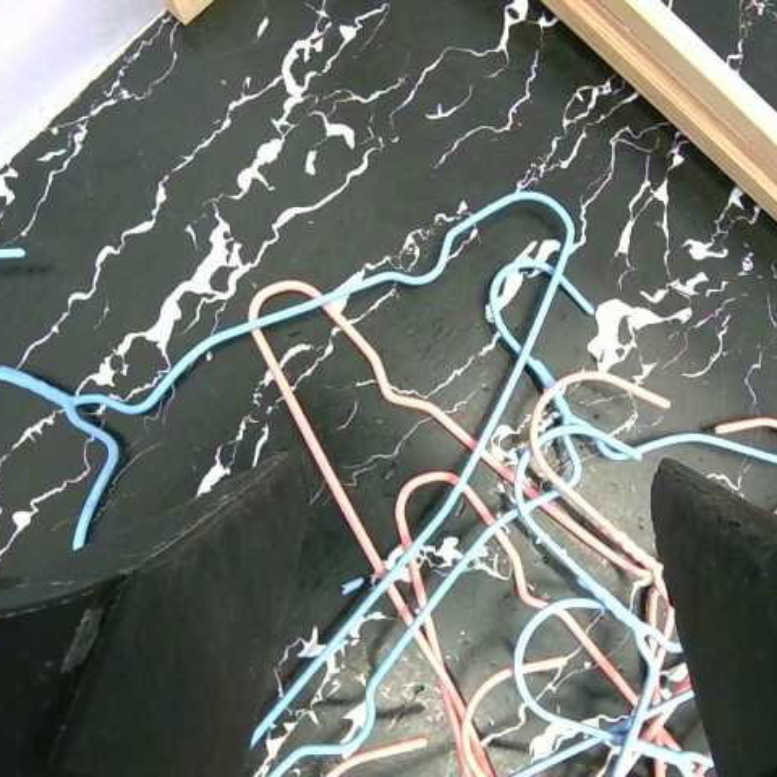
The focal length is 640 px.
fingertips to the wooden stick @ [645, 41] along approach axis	238 mm.
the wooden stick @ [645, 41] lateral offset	76 mm right.
